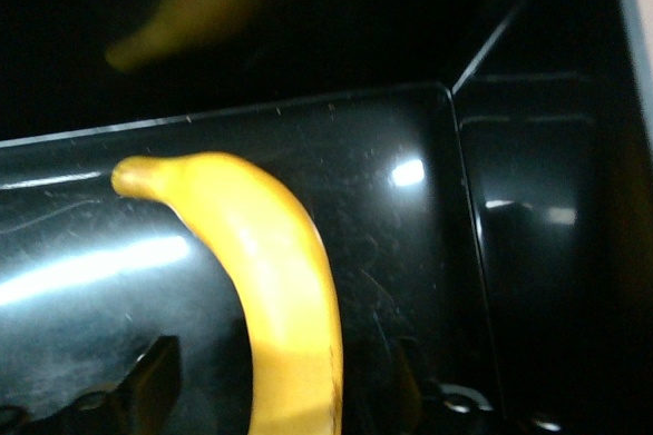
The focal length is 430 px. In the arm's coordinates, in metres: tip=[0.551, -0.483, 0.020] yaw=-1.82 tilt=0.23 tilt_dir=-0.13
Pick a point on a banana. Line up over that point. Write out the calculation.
Banana: at (262, 236)
Spot straight below the gripper: (287, 370)
Offset right in the picture ≈ -0.007 m
Offset up in the picture ≈ 0.050 m
Picture right, in the arm's axes = (cos(yaw), sin(yaw)) = (cos(-1.82), sin(-1.82)) = (-0.247, -0.969)
Picture up, in the arm's axes = (-sin(yaw), cos(yaw)) = (0.969, -0.247)
Move = offset right · picture right + offset up · picture up = -0.007 · (-0.247, -0.969) + 0.050 · (0.969, -0.247) = (0.050, -0.006) m
Goal = tip + move = (0.551, -0.483) + (0.050, -0.006) = (0.601, -0.489) m
Length of the move = √(0.050² + (-0.006)²) = 0.050 m
Lined up before the move (within 0.02 m)? 0.050 ≥ 0.02, so no
